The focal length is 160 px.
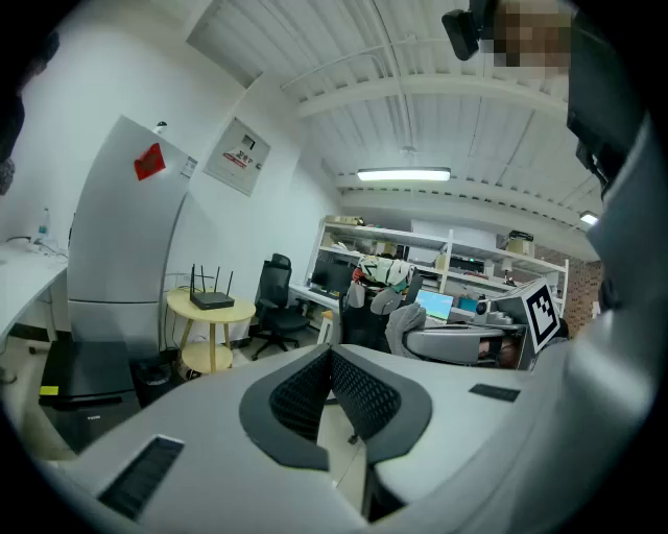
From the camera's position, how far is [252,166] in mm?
1261

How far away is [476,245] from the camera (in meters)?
1.749

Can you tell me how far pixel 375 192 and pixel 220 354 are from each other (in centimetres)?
363.9

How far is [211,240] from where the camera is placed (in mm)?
1124

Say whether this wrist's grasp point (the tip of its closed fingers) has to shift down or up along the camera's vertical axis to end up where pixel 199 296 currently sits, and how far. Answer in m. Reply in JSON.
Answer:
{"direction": "down", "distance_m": 0.142}

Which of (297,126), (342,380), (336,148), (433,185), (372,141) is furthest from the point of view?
(433,185)

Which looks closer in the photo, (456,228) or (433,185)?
(433,185)

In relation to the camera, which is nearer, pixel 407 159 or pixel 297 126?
pixel 297 126

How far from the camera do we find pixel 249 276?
154.1cm

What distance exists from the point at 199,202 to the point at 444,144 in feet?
9.161

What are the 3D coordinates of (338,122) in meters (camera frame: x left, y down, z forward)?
(-0.089, -1.927, 1.684)

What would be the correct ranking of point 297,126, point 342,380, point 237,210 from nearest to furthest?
point 342,380, point 237,210, point 297,126

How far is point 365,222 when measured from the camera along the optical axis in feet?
12.548

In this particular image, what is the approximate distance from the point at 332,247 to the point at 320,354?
2.677 metres

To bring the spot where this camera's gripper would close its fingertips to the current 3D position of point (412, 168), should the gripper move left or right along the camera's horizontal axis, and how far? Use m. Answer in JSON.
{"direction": "right", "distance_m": 0.972}

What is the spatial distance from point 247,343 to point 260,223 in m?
1.413

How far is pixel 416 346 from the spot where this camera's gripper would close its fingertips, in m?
0.123

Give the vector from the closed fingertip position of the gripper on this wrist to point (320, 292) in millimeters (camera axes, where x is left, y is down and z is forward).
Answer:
(170, 344, 2136)

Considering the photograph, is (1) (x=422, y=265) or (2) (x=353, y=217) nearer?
(1) (x=422, y=265)

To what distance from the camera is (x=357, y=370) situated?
0.072m

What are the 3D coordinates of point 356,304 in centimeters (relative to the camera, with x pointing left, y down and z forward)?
(-13.4, 21.5, 84.5)

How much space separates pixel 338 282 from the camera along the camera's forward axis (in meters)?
2.258

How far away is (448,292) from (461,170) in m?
1.931

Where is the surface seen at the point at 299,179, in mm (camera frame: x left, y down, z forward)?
(493, -1278, 2154)

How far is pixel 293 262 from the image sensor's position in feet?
8.044

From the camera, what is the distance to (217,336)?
123.3cm

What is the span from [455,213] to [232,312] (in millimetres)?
3599
